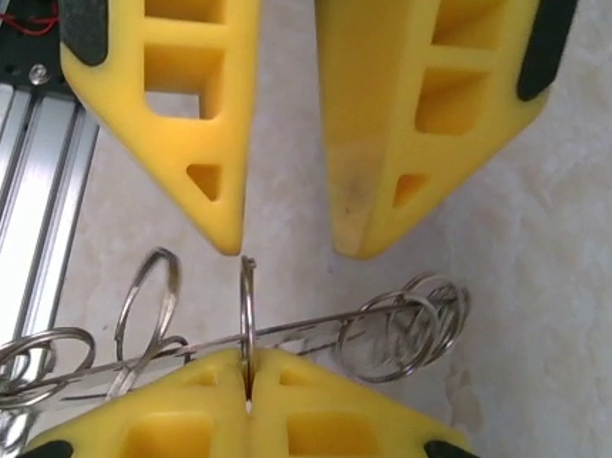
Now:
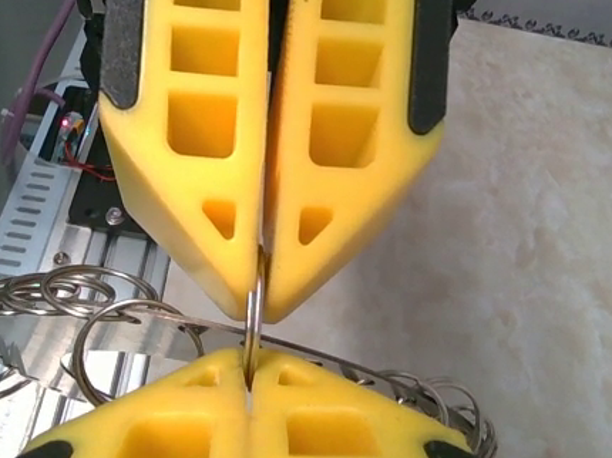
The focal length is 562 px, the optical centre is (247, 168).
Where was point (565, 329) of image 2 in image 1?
[490, 210]
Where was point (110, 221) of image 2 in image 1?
[34, 80]
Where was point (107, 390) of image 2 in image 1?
[31, 254]
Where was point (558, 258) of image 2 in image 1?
hidden
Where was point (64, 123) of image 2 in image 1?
out of view
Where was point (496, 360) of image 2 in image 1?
[421, 237]
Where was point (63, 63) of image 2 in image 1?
out of view
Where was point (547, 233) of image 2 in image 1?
hidden
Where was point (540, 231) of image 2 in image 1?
hidden
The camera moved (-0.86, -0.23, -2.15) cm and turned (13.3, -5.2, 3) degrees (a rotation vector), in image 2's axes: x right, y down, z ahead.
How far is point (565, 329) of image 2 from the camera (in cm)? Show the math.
In image 1: (490, 210)
Lens distortion: small
Without the rotation = (490, 210) rotated by (-13.3, 5.2, -3) degrees = (572, 336)
Parallax in x = 572 - 565 = 7 px, too small to triangulate
Depth by eye ~ 42.9 cm
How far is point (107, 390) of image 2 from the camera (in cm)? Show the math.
In image 1: (31, 254)
Lens distortion: small
Without the rotation = (31, 254) rotated by (-13.3, 5.2, -3) degrees = (84, 401)
Parallax in x = 84 - 107 = -23 px
Pixels from centre = 84 - 247 = -163 px
Depth = (focal length * move right - pixels from centre * move ahead) / parallax = (562 * (-0.86) - (-163) * (-2.15)) / (-23) = (-483.32 - 350.45) / (-23) = -833.77 / (-23) = 36.3 cm
